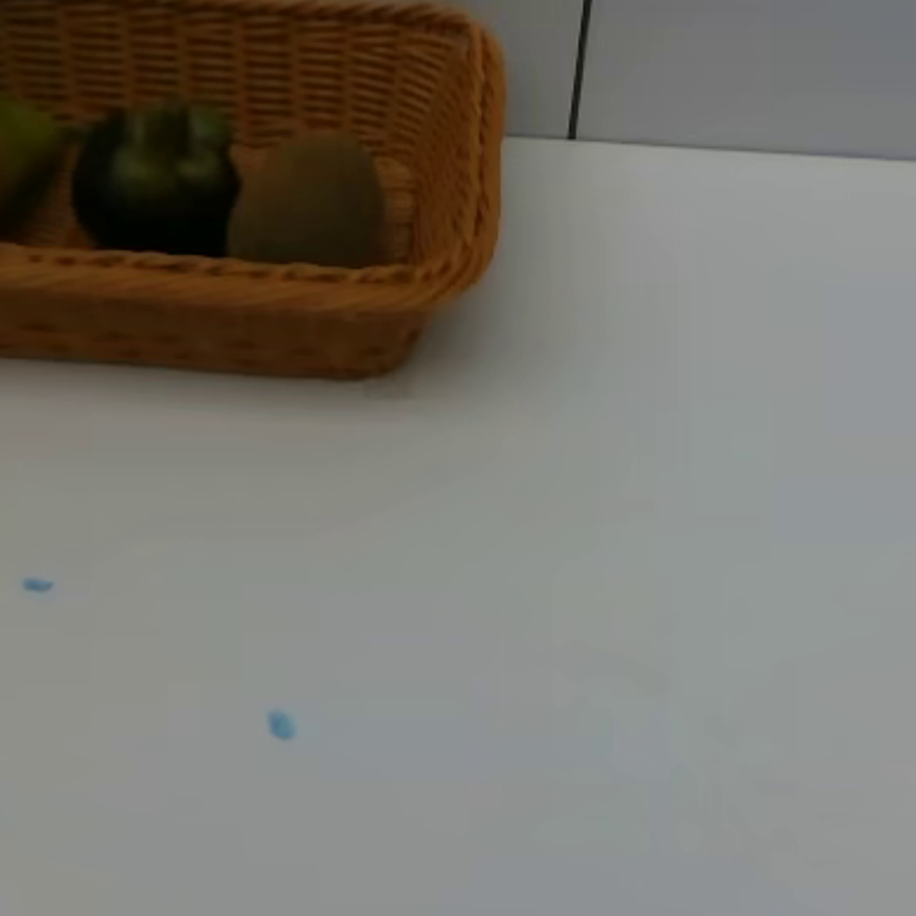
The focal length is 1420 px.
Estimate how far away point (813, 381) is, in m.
0.608
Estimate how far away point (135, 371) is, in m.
0.590
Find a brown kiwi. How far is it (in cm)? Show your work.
Pixel: (310, 206)
Opposite edges: (239, 199), (383, 199)
Apparent size = 383 - 239 = 144 px
Actual size ≈ 5.8 cm
Distance from the camera = focal length * actual size / apparent size = 1420 * 5.8 / 144 = 57.2 cm
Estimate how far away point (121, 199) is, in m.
0.556
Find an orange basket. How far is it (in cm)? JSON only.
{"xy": [409, 76], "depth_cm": 65.2}
